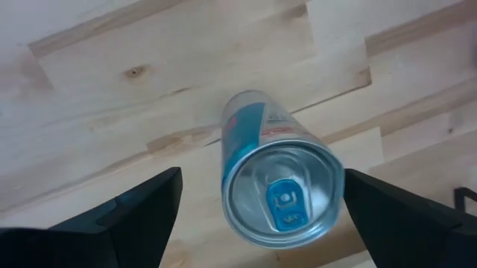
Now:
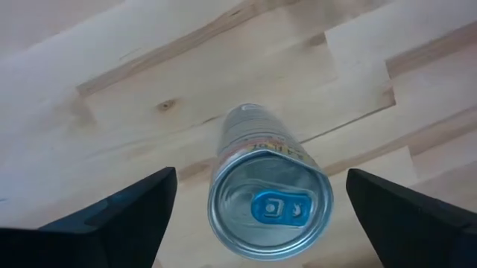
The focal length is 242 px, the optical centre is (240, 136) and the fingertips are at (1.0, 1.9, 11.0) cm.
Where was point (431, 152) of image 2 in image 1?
[398, 134]
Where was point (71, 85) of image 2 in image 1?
[22, 43]
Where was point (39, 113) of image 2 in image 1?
out of view
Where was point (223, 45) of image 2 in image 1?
[198, 9]
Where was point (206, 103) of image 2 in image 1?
[178, 72]
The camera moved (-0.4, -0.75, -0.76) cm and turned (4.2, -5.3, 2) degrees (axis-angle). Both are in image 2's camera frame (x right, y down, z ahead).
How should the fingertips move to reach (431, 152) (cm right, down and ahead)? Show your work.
Match in image 1: (398, 134)
Lens distortion: small
Without the rotation = (398, 134) rotated by (-4.2, 5.3, -2) degrees = (432, 146)
Parallax in y = 146 - 152 = -6 px, too small to triangulate
Estimated depth ~ 23.9 cm
Right of the camera ~ 19.1 cm
Down from the camera ~ 1.7 cm
Offset = (right, down, depth) - fingertips = (19.1, 1.7, 23.9) - (1.0, 1.9, 11.0) = (18.1, -0.2, 12.9) cm
Would the fingertips close on that exact spot? no
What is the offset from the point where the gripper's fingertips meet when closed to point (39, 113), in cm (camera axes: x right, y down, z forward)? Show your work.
Match in image 1: out of view, so can't triangulate
Estimated depth ~ 22.4 cm
Right of the camera ~ -18.9 cm
Down from the camera ~ -2.1 cm
Offset = (right, down, depth) - fingertips = (-18.9, -2.1, 22.4) - (1.0, 1.9, 11.0) = (-19.9, -4.0, 11.4) cm
Would the fingertips close on that exact spot? no
